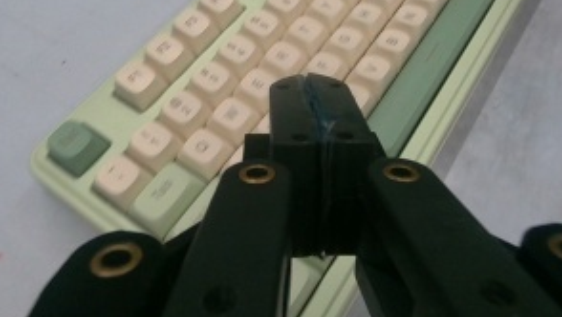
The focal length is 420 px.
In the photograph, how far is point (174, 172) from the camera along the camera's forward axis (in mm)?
162

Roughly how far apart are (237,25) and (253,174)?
139 millimetres

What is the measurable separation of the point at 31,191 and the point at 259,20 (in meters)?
0.138

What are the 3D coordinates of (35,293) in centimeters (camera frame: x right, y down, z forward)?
(-10.3, 5.7, 17.7)

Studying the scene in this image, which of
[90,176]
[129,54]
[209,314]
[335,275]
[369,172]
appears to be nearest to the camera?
[209,314]

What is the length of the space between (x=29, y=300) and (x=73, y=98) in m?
0.107

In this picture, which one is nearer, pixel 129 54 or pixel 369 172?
pixel 369 172

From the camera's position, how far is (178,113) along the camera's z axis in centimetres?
17.2

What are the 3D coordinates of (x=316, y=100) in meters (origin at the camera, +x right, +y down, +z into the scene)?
(0.009, -0.015, 0.104)

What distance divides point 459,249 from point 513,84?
0.577 feet

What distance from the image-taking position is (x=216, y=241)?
0.063 metres

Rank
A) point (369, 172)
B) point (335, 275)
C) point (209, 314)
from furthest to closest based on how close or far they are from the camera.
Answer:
point (335, 275) > point (369, 172) > point (209, 314)

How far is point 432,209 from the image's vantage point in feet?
0.229

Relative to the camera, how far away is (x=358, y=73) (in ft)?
0.588

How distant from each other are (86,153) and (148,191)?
0.109ft

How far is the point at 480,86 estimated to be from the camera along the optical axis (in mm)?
205

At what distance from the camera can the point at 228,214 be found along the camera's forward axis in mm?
69

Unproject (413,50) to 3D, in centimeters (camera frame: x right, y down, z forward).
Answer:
(6.2, -5.0, 19.0)

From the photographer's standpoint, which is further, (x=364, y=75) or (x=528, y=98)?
(x=528, y=98)

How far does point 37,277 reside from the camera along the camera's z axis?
0.180 m

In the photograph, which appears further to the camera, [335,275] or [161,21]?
[161,21]

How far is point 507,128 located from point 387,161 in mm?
138

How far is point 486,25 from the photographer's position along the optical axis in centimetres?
19.6
